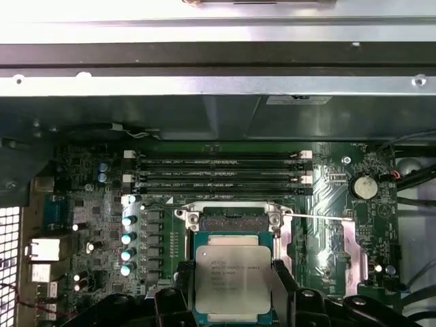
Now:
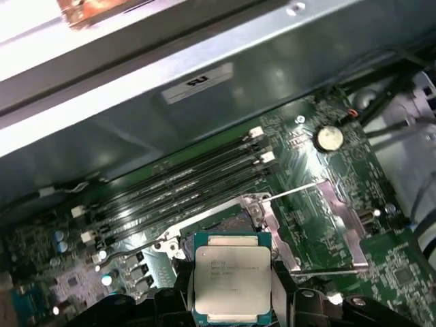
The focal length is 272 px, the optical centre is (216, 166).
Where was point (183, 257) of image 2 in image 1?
[197, 231]
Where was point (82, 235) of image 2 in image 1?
[124, 175]
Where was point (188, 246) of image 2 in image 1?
[205, 224]
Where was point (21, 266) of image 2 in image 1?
[62, 179]
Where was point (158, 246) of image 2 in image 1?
[179, 213]
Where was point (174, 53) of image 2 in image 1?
[315, 76]
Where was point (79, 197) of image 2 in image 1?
[131, 143]
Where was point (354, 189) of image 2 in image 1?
[366, 239]
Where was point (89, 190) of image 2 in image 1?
[143, 140]
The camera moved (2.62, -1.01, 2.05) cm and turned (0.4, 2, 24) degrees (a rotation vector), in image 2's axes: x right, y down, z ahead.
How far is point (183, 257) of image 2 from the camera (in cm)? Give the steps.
In image 1: (197, 231)
Lens distortion: small
Corrected for the turn = (197, 231) rotated by (-0.4, -2, -24) degrees = (216, 237)
Disparity in x = 216 - 183 = 33 px
Pixels from centre = 216 - 216 = 0 px
Depth = (focal length * move right - pixels from centre * move ahead) / disparity = (272 * 2.62 - 0 * 2.05) / 33 = (712.64 - 0) / 33 = 712.64 / 33 = 21.6 cm
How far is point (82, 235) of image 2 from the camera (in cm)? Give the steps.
In image 1: (124, 175)
Lens distortion: small
Corrected for the turn = (124, 175) rotated by (-0.4, -2, -24) degrees = (126, 216)
Disparity in x = 126 - 82 = 44 px
Pixels from centre = 126 - 216 = -90 px
Depth = (focal length * move right - pixels from centre * move ahead) / disparity = (272 * 2.62 - (-90) * 2.05) / 44 = (712.64 - (-184.5)) / 44 = 897.14 / 44 = 20.4 cm
